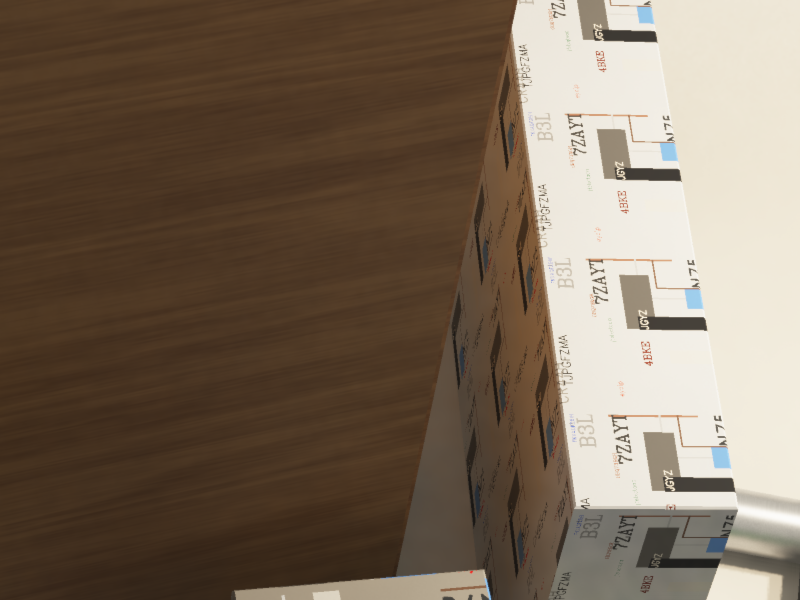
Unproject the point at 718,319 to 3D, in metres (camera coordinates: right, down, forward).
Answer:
(0.143, 0.009, 1.407)

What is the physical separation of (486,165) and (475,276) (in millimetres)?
52

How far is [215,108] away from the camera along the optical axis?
36.07 inches

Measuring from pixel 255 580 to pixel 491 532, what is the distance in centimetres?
16.7

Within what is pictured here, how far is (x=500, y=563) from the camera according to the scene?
125.1 cm

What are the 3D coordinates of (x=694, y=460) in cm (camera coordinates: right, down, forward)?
(10.5, 5.7, 112.3)

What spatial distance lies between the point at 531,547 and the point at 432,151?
0.26m

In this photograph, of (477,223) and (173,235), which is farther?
(477,223)

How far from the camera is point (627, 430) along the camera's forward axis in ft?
3.70

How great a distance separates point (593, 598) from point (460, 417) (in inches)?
8.54

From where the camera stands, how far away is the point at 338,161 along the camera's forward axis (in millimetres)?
956

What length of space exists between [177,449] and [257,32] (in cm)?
20.1

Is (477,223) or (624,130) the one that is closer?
(624,130)

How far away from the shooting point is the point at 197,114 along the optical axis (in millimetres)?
916

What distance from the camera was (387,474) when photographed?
110.6 centimetres

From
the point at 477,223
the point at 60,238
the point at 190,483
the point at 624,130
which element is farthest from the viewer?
the point at 477,223

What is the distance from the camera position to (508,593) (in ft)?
4.04

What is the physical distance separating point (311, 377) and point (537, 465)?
15.9 cm

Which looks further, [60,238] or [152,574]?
[152,574]

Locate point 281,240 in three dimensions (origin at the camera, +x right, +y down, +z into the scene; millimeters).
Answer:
(-37, -19, 977)

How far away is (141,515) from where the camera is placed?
107.3 cm

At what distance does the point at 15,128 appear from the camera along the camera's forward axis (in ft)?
2.93

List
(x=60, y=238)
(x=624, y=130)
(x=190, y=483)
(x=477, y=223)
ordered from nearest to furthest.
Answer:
(x=60, y=238) → (x=190, y=483) → (x=624, y=130) → (x=477, y=223)
